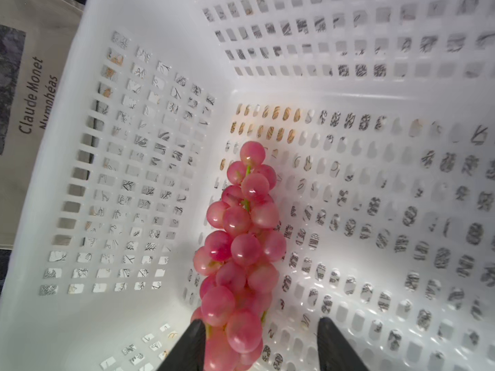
gripper to the white basket at column 427, row 162: go left or go right? Answer in a sentence.
Measured against the claw, the white basket at column 427, row 162 lies right.
Robot self-check: advance 4 centimetres in gripper direction; still short of the white basket at column 427, row 162?
Yes.
Vertically, in the tool's frame, how far is it from the tool tip's line to the white basket at column 427, row 162? Answer in a sentence.
The gripper-frame vertical offset from the gripper line to the white basket at column 427, row 162 comes out to 4.8 centimetres up.
